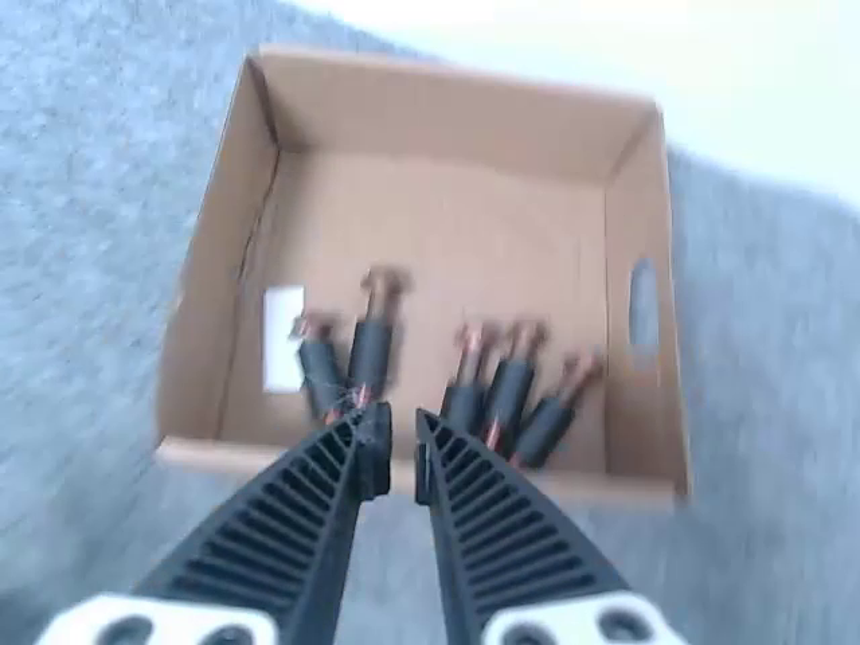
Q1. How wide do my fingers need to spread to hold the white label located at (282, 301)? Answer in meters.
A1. Best guess: 0.016 meters.

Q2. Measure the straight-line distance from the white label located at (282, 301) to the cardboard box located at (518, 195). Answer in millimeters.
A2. The distance is about 139 millimeters.

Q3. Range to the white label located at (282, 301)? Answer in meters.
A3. I'd estimate 0.300 meters.

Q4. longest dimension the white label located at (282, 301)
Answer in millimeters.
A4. close to 53 millimeters

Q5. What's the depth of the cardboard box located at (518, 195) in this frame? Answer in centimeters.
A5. 33.5 centimeters.

